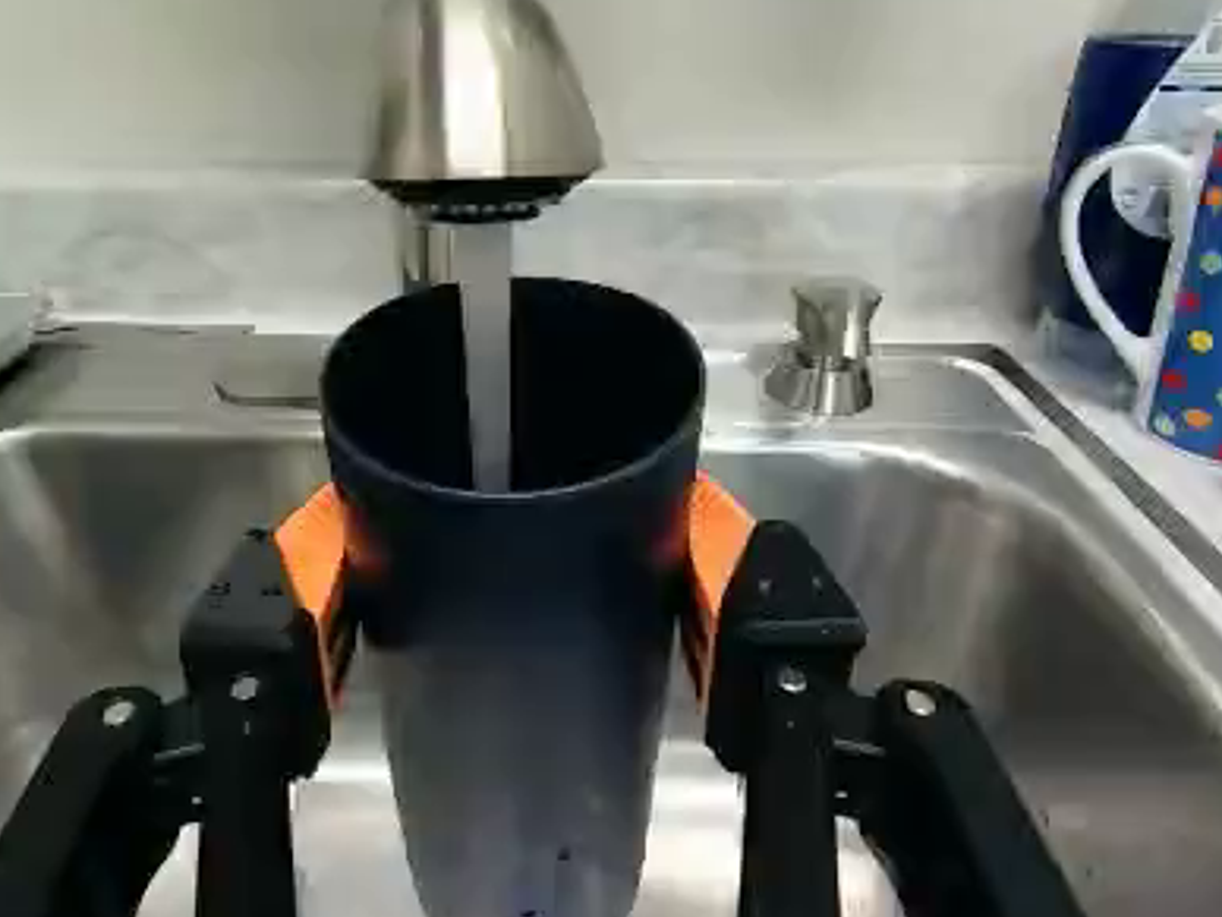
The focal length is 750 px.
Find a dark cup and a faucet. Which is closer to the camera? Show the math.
Dark cup: pixel (521, 883), depth ≈ 15.8 cm
Faucet: pixel (820, 376), depth ≈ 37.6 cm
Compare the depths: 15.8 < 37.6
Closer: dark cup
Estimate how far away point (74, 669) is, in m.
0.409
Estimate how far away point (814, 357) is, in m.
0.376
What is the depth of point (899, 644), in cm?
34.5
